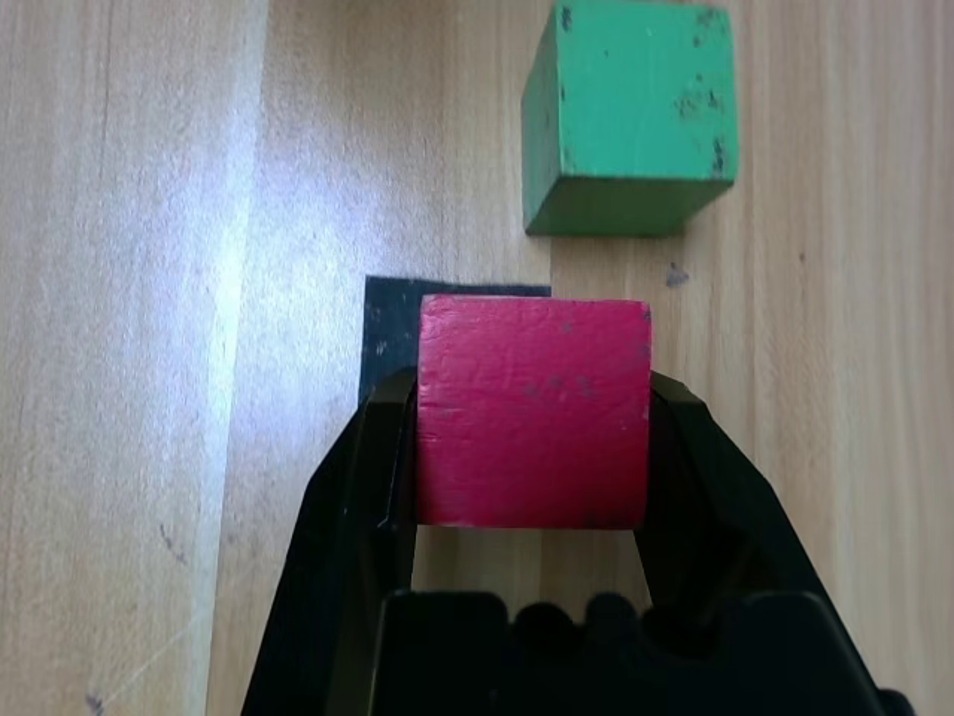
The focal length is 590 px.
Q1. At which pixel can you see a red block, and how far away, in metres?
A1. [532, 412], 0.104 m

